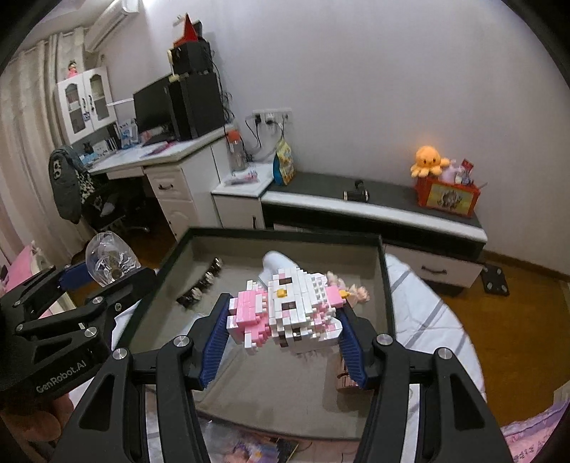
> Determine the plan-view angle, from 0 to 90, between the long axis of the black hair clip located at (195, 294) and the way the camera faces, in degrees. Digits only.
35
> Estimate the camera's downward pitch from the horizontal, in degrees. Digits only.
39
